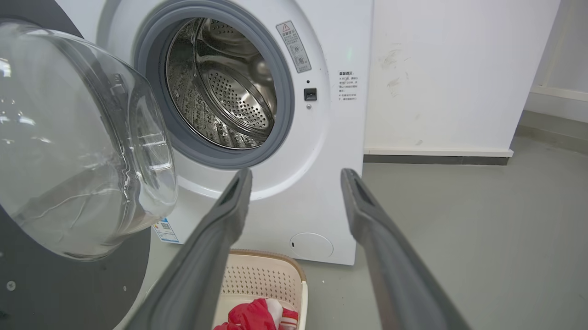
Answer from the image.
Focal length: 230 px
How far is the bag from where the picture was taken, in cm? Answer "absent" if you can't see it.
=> absent
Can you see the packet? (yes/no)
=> no
